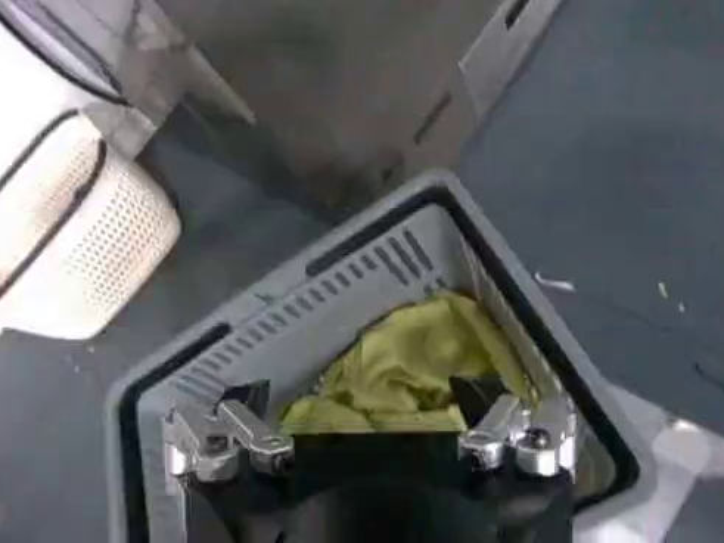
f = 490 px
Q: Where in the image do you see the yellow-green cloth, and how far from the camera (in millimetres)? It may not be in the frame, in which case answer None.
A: (x=401, y=362), 488 millimeters
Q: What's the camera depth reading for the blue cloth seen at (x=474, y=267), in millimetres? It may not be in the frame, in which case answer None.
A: None
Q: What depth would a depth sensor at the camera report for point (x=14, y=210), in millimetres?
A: Somewhere near 718 millimeters.
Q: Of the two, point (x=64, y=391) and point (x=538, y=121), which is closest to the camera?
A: Should be point (x=538, y=121).
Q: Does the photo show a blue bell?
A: no
